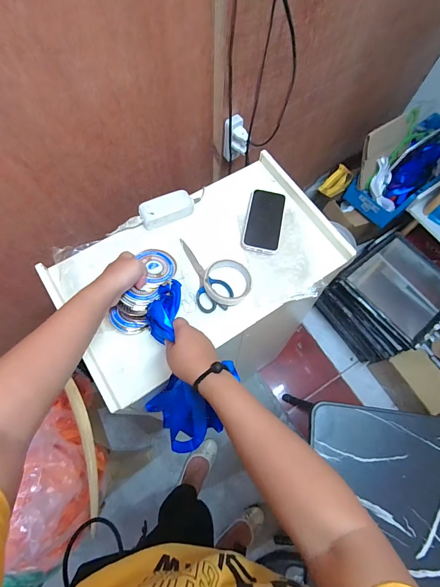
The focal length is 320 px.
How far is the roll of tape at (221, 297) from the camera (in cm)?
58.7
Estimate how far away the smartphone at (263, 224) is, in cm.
64.1
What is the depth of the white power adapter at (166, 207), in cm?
63.6
